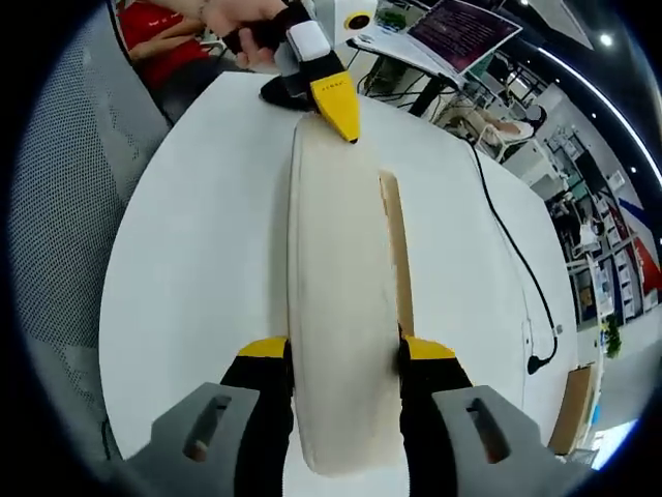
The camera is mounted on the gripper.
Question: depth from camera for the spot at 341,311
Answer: 10.3cm

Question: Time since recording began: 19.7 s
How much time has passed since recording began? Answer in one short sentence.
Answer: 19.7 seconds have passed since recording began.

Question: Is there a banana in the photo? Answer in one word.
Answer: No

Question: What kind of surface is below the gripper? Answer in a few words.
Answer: A white tabletop

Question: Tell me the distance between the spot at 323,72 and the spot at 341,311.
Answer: 14.2cm

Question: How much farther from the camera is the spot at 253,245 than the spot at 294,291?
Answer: 7.6cm

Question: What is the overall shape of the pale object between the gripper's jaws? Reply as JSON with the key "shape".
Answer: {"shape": "long rounded rectangle"}

